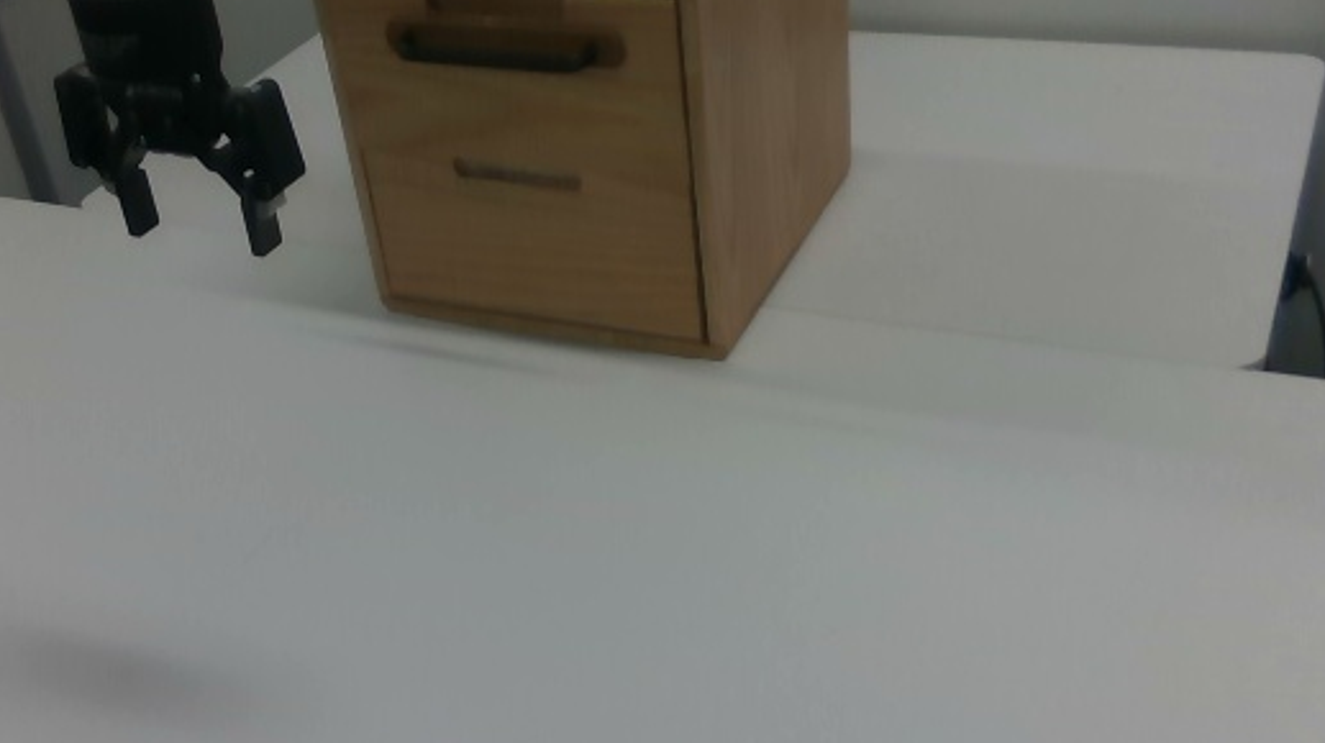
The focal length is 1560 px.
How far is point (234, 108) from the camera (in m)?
0.847
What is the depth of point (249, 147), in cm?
85.7
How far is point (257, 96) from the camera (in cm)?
84.9
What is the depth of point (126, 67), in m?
0.834
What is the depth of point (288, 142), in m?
0.871
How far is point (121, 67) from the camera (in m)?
0.835
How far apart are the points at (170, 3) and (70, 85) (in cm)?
10.8
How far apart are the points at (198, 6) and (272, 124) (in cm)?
7.4
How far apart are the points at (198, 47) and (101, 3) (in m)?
0.055
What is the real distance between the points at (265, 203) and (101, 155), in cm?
11.7
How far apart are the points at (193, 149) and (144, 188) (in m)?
0.086
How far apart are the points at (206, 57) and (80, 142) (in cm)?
11.6
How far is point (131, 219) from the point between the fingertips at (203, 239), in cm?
4.6
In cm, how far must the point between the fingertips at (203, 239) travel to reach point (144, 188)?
5.1
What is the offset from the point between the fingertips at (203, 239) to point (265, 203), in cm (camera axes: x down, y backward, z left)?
-1.7, 4.5, -4.5
